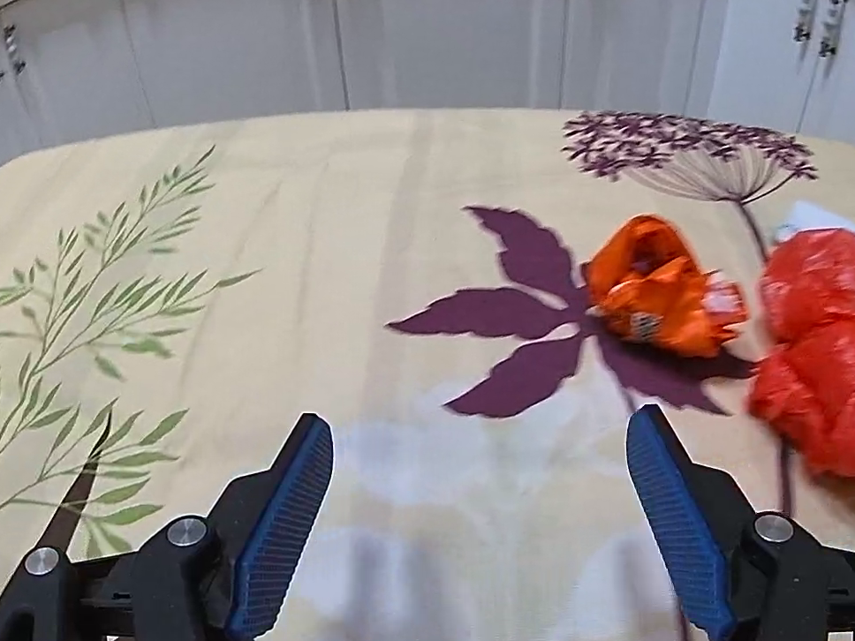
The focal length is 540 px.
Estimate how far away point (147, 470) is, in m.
0.154
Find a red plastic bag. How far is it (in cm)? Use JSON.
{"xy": [826, 388], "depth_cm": 14.2}
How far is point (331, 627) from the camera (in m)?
0.123
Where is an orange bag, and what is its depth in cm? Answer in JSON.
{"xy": [649, 292], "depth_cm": 17.9}
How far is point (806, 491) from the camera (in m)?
0.147
